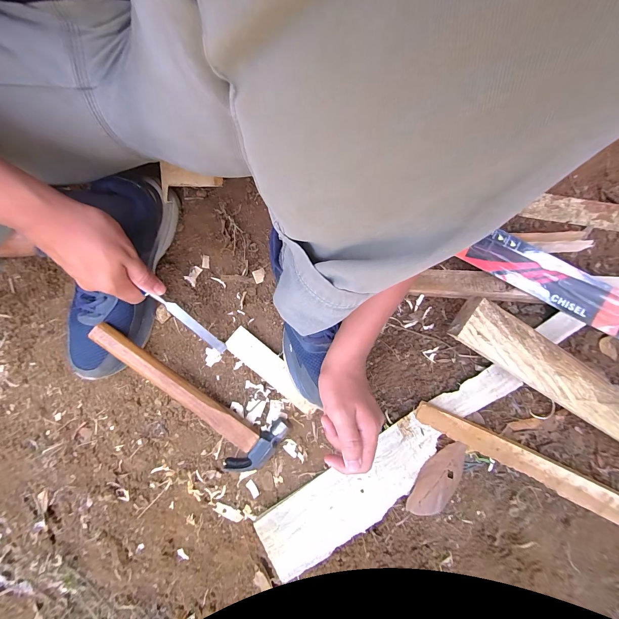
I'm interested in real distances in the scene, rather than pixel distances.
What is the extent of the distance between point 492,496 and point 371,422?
0.773 ft

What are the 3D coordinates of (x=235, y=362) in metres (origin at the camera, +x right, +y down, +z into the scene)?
(-0.107, 0.077, 0.432)

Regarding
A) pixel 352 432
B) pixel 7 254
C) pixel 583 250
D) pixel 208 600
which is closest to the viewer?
pixel 352 432

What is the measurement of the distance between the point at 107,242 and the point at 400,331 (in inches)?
15.43

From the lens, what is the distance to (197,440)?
0.423m

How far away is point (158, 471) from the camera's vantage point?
43.9cm

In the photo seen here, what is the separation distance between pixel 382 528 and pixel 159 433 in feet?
1.111

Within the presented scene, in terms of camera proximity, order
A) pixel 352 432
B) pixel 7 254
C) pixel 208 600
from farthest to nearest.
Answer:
1. pixel 208 600
2. pixel 7 254
3. pixel 352 432

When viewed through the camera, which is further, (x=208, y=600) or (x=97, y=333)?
(x=208, y=600)

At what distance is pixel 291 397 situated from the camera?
0.413 metres

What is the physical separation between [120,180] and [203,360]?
0.856ft

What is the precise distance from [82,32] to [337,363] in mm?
369

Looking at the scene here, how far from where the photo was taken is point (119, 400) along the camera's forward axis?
1.418 feet

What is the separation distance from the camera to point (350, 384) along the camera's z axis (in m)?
0.320

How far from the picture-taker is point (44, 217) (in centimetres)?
25.4

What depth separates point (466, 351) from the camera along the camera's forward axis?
1.494ft

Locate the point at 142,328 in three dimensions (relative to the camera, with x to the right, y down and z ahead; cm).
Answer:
(-24.0, 2.7, 42.9)

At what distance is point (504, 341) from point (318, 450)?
0.282 meters

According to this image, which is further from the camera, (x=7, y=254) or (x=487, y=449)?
(x=487, y=449)

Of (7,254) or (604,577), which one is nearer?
(7,254)

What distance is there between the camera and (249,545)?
456mm

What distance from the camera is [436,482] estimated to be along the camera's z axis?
0.401m

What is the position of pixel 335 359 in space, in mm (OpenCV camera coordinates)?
(29, 57, 335)
